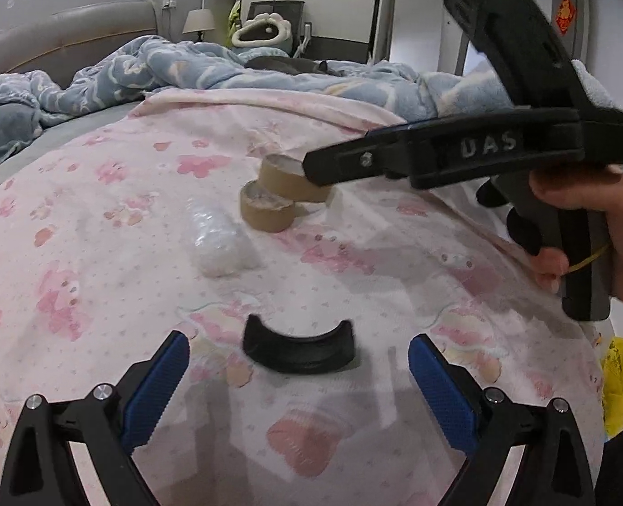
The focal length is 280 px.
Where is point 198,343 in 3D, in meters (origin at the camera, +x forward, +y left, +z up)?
(0.129, 0.057, -0.047)

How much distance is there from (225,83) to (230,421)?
1.467 feet

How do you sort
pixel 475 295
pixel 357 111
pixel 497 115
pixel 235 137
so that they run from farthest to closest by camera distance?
pixel 235 137, pixel 357 111, pixel 475 295, pixel 497 115

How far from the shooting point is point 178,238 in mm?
187

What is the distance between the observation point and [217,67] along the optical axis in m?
0.395

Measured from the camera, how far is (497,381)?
11.9 centimetres

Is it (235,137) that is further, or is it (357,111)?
(235,137)

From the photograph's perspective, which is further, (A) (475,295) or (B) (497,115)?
(A) (475,295)

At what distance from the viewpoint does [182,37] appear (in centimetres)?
151.5

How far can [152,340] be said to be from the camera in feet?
0.413

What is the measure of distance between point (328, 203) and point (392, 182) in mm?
88

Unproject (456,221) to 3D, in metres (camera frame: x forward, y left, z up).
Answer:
(0.235, -0.136, 0.030)

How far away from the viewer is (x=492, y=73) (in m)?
0.169

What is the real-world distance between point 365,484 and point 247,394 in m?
0.068

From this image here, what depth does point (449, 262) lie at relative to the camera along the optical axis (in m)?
0.199

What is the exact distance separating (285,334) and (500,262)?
0.192 m

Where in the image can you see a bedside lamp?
(199, 20)

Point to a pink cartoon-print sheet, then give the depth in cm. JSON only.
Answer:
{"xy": [117, 238], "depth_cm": 18.1}

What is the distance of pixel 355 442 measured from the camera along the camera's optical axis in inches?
3.96
